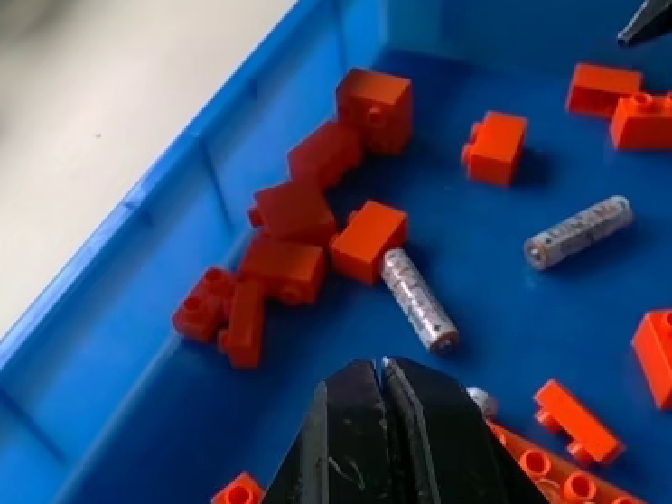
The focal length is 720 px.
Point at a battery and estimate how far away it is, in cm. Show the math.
Location: (609, 215)
Endpoints: (526, 258), (629, 207)
Apparent span = sqrt((629 - 526)^2 + (258 - 207)^2) = 115 px
Actual span: about 4.7 cm
Depth = focal length * actual span / apparent span = 720 * 4.7 / 115 = 29.4 cm
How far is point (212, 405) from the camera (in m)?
0.26
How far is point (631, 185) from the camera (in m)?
0.30
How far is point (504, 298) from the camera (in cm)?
27.3
